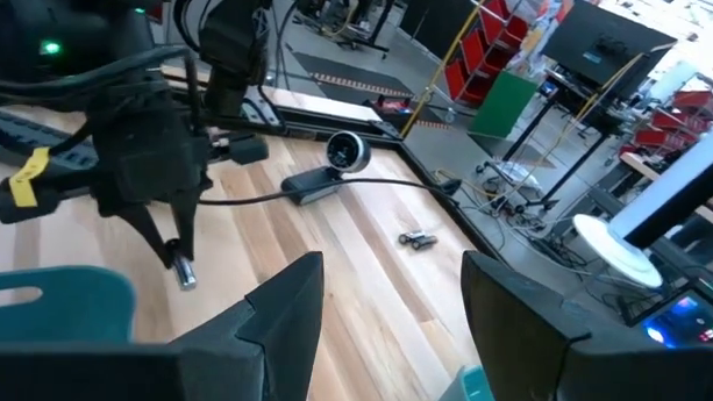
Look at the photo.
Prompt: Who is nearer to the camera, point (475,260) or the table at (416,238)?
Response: point (475,260)

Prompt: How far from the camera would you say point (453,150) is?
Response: 373.8 cm

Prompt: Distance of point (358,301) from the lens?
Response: 43.6 cm

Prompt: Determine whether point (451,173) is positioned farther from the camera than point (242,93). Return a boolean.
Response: true

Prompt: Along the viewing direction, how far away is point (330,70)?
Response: 390.6 cm

